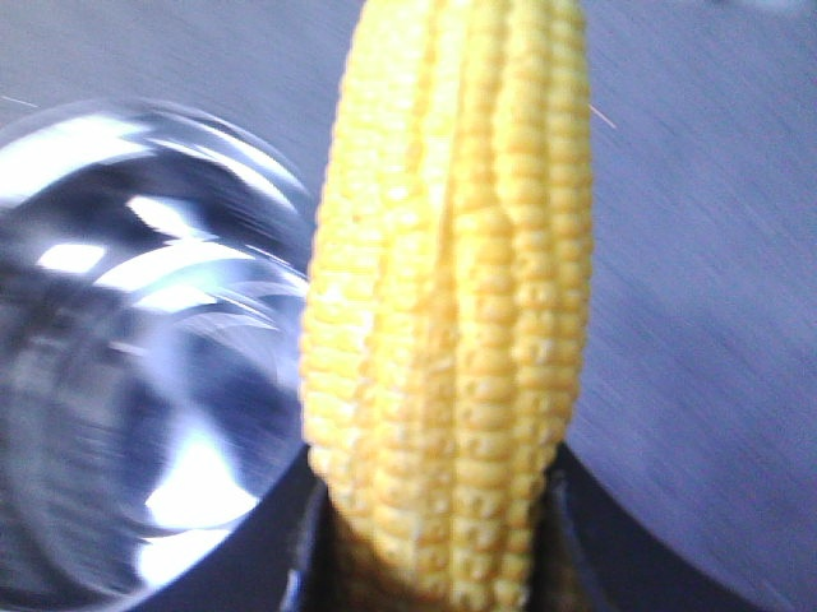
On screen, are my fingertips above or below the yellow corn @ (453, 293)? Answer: Below
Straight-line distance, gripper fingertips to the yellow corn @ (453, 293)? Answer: Roughly 0.050 metres
